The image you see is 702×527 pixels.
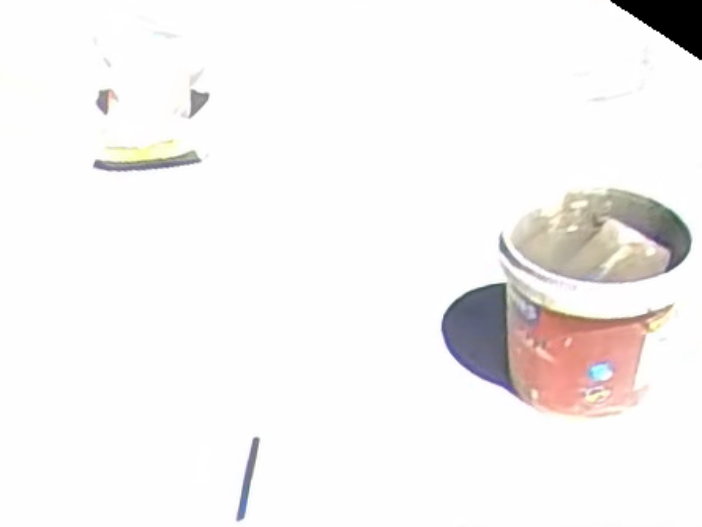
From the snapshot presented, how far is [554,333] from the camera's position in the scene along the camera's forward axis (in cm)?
144.6

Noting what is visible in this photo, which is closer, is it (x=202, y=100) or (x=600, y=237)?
(x=600, y=237)

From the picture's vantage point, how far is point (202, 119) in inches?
95.89

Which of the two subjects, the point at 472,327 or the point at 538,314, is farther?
the point at 472,327

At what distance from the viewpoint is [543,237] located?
1560mm

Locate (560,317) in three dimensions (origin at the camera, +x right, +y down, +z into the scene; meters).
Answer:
(0.314, 0.082, 1.435)

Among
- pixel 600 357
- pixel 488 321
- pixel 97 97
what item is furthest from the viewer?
pixel 97 97

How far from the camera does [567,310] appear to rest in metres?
1.41

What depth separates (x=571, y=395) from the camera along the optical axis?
149.7cm

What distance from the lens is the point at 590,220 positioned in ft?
5.04

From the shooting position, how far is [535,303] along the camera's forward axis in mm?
1440

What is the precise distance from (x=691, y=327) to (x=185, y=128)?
127.4 centimetres

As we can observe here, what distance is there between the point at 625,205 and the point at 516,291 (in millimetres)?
242

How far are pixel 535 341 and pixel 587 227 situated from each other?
213 mm

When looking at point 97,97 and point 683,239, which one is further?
point 97,97

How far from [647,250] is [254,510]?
168.4 centimetres

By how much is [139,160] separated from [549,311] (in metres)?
1.19

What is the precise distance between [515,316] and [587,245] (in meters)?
0.18

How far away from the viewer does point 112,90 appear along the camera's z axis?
87.91 inches

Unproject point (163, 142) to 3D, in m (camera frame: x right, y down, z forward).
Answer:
(-0.475, -0.306, 2.376)

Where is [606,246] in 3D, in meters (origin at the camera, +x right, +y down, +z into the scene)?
(0.408, -0.026, 1.533)

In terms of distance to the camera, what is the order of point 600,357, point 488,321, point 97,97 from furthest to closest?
point 97,97 > point 488,321 > point 600,357

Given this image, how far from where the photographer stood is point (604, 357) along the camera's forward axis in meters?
1.44
